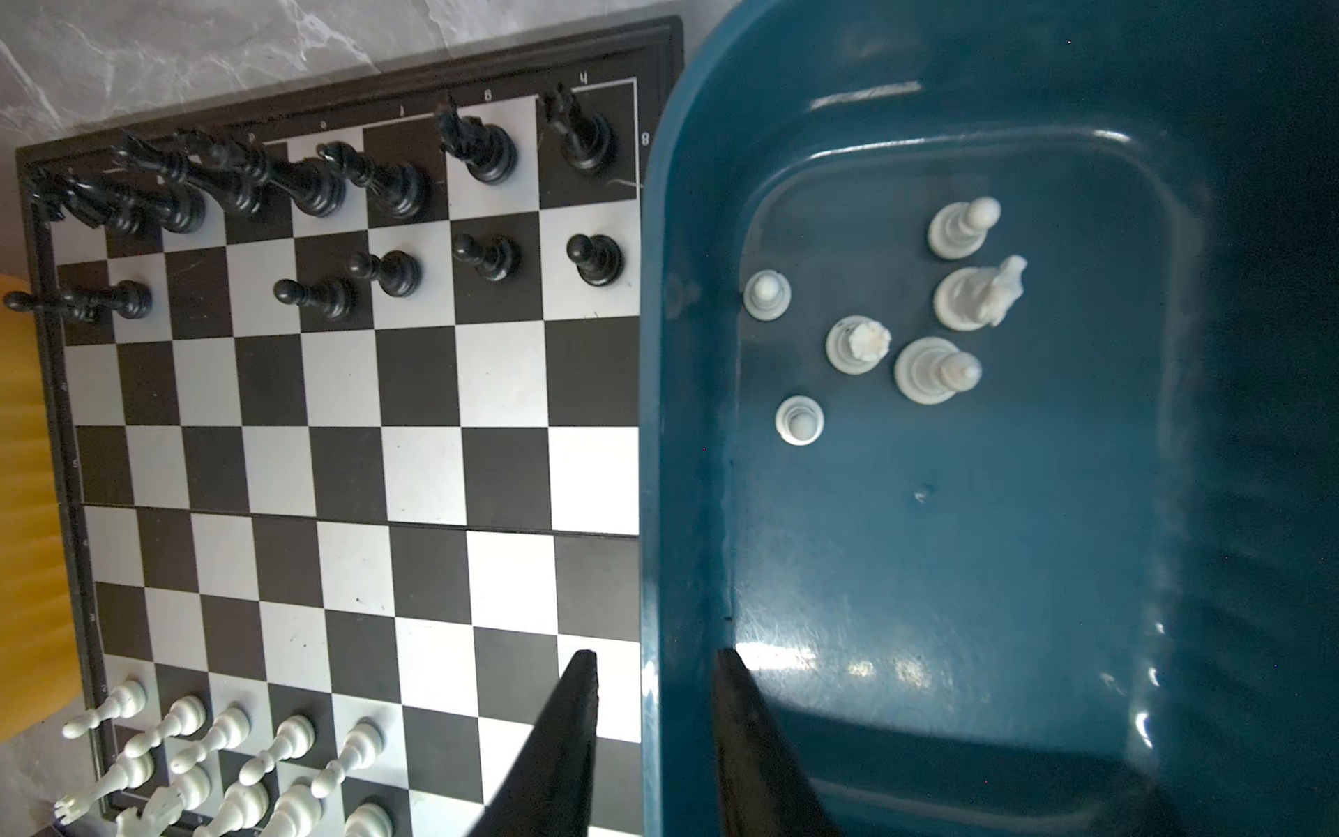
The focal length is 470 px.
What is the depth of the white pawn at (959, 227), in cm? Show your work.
Actual size ≈ 2.1 cm
Edge pixels: (940, 256), (980, 198)
Size in pixels = √((980 - 940)² + (256 - 198)²) = 70 px
Distance from the camera = focal length × actual size / size in pixels = 470 × 2.1 / 70 = 14.1 cm
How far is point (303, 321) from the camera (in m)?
0.19
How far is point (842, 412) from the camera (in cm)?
16.2
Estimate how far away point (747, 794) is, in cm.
6.3
